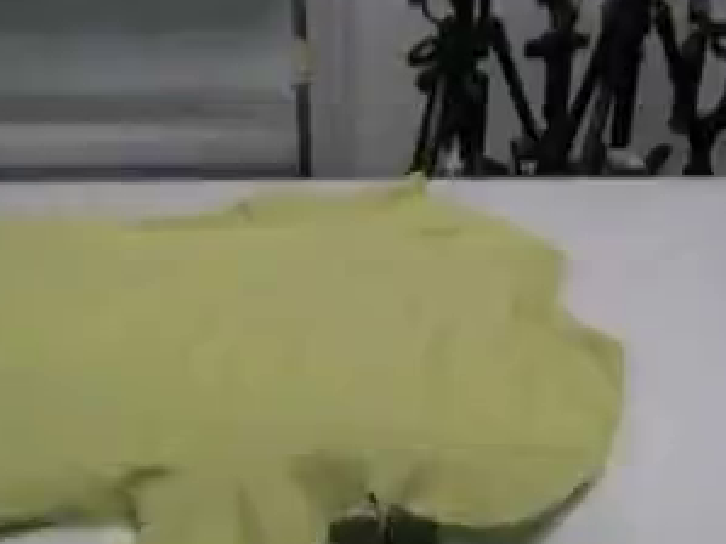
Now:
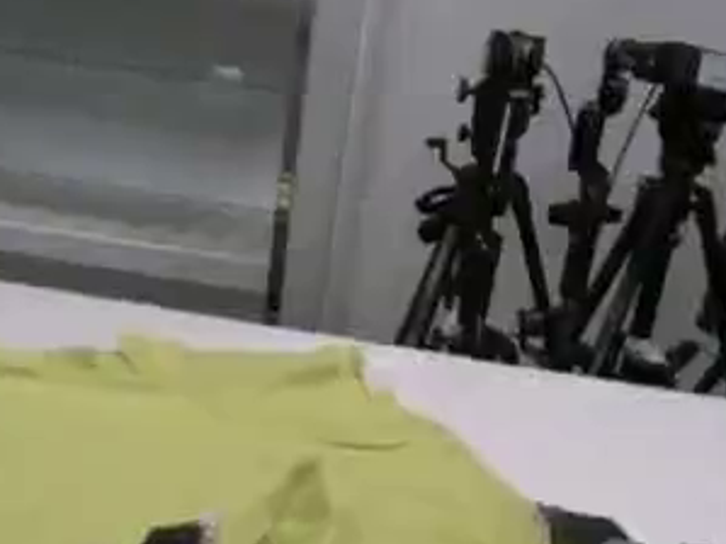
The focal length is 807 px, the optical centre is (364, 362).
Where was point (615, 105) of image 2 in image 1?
out of view
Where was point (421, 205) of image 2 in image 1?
[412, 59]
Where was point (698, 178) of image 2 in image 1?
out of view
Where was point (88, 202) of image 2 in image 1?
[116, 108]
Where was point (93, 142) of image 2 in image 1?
[103, 51]
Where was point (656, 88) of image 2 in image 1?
out of view
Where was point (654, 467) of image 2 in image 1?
[624, 227]
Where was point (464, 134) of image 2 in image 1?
out of view
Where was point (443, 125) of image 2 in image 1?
out of view
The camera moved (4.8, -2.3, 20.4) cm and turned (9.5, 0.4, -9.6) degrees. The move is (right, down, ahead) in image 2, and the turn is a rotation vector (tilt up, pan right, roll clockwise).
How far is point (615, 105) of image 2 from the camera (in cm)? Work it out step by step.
Match in image 1: out of view, so can't triangulate
Depth by eye ≈ 108.4 cm
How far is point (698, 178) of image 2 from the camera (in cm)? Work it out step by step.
Match in image 1: out of view, so can't triangulate
Depth by eye ≈ 115.4 cm
